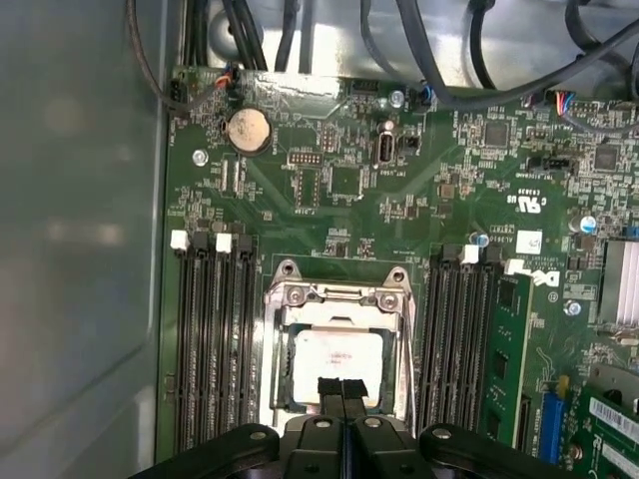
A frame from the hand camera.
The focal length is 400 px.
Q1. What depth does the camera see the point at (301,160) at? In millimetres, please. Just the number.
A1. 197

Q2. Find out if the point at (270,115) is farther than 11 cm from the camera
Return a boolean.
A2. true

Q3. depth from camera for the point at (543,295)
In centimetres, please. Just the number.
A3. 20.5

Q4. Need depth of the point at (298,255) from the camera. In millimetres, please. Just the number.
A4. 200

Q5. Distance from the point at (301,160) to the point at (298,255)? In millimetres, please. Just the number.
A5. 48

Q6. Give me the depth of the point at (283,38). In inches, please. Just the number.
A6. 8.2

